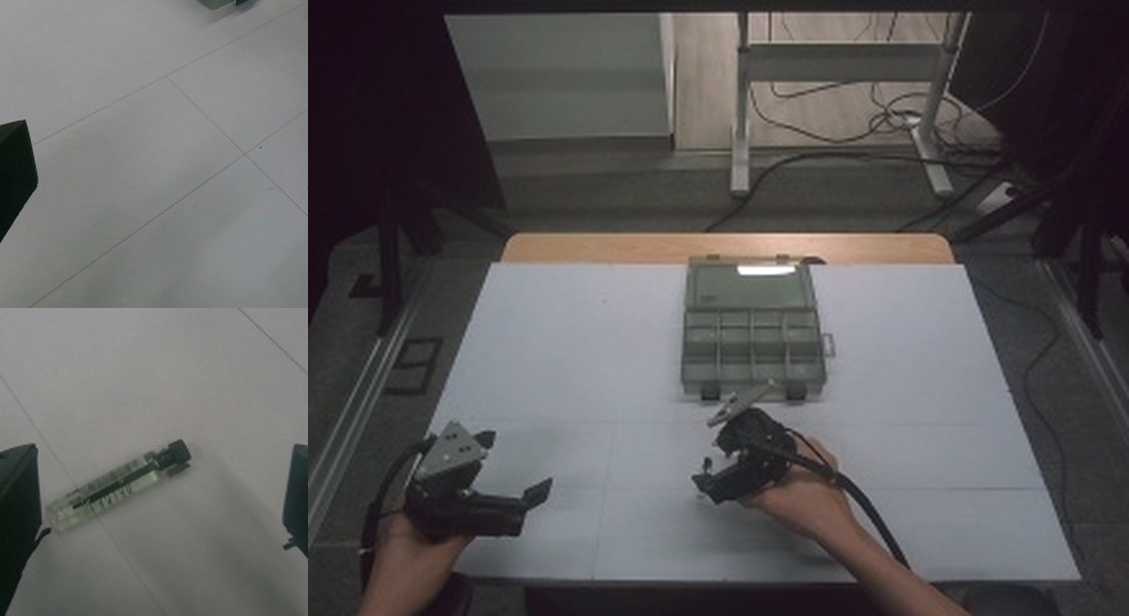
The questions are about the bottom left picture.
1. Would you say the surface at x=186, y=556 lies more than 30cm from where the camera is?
Nope
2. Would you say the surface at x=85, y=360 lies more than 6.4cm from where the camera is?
Yep
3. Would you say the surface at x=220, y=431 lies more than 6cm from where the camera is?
Yep
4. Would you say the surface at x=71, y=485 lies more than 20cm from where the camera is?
Nope
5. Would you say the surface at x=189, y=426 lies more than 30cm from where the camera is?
Nope
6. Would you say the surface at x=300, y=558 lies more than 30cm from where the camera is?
Nope
